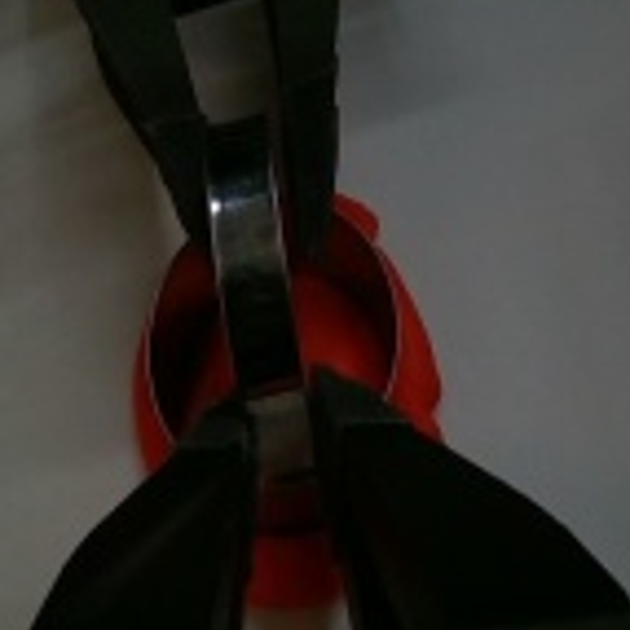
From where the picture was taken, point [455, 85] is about 197 mm away.
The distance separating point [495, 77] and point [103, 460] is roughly 131 mm.
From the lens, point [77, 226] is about 195 mm away.
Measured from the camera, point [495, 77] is 196 mm away.
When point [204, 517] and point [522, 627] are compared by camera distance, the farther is point [204, 517].
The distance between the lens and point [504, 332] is 172 mm.
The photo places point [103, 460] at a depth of 172 mm.
